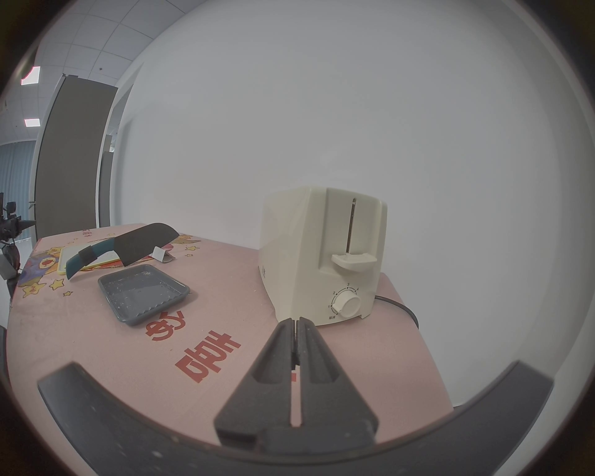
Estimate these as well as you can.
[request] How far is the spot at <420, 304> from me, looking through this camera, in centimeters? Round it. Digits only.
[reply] 36
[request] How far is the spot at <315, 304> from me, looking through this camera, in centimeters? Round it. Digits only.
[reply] 16
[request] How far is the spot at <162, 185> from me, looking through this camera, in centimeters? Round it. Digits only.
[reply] 59
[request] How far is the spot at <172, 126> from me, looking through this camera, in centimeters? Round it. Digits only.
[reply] 53
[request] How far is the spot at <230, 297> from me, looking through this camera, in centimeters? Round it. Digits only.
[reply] 22
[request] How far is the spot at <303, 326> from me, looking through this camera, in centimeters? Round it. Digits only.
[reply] 8
